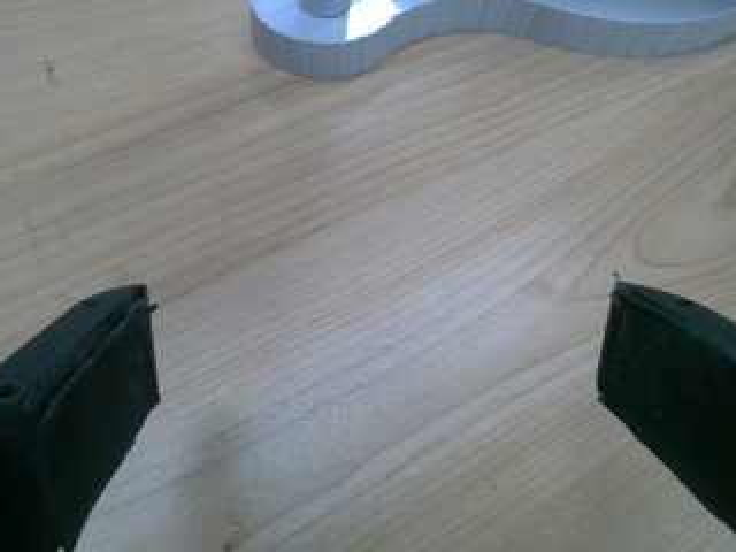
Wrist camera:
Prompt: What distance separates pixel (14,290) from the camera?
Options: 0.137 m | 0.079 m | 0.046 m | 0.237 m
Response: 0.137 m

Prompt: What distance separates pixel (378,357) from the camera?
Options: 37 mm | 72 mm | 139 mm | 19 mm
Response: 139 mm

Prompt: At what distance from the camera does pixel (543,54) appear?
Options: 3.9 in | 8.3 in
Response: 8.3 in

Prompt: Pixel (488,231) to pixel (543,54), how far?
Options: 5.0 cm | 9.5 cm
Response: 9.5 cm

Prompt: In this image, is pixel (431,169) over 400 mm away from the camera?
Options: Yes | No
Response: No

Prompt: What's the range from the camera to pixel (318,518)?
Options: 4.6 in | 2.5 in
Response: 4.6 in

